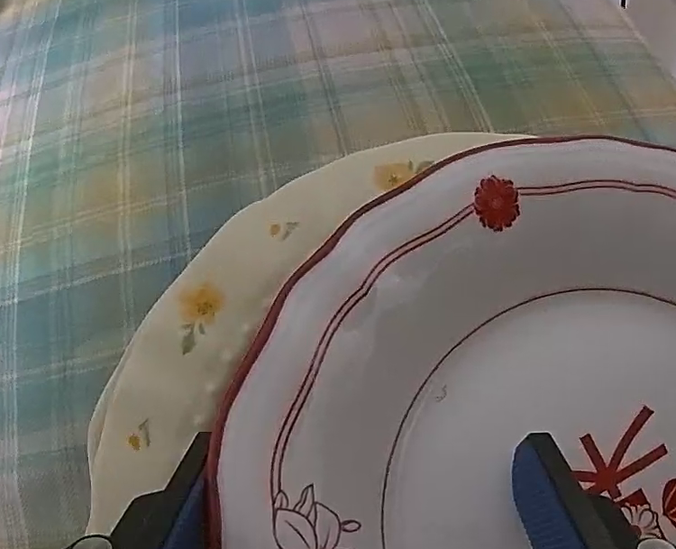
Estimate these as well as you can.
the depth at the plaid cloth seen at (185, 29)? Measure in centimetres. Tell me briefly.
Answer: The range from the camera to the plaid cloth seen at (185, 29) is 24.4 cm.
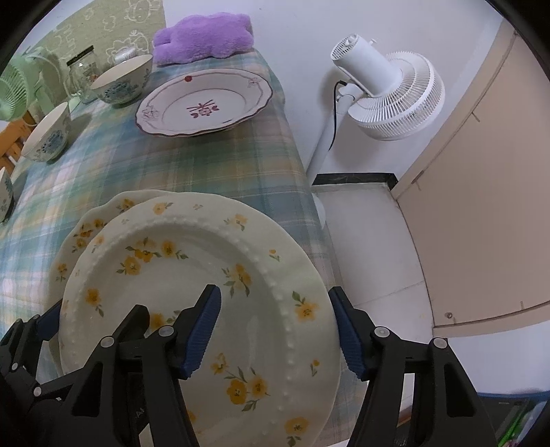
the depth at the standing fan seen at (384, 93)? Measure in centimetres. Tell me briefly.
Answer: The range from the camera to the standing fan seen at (384, 93) is 35.6 cm.
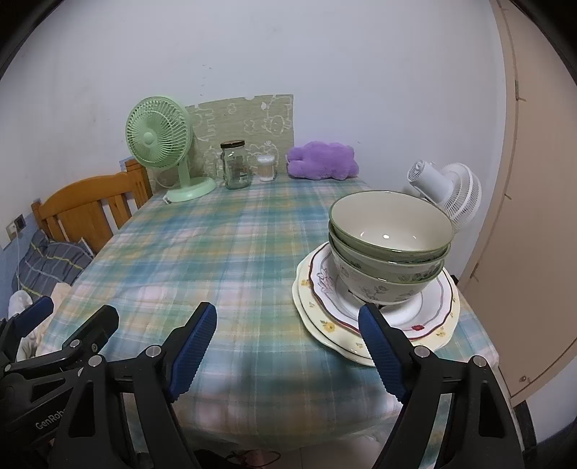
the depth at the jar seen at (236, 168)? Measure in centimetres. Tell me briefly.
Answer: The range from the camera to the jar seen at (236, 168) is 59.9 cm.
